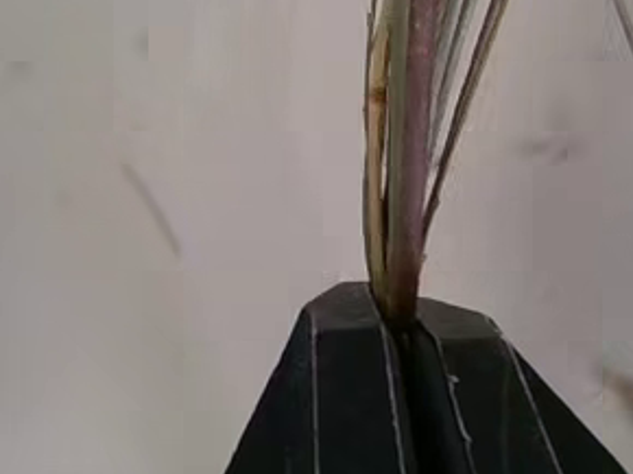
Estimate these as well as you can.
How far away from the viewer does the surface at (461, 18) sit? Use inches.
3.6in.
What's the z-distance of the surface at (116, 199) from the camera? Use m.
0.175m.
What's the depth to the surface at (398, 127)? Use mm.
86mm.
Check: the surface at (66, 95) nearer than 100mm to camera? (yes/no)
No.
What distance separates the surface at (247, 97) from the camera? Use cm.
16.7cm.
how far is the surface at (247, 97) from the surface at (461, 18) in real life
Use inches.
3.2in.
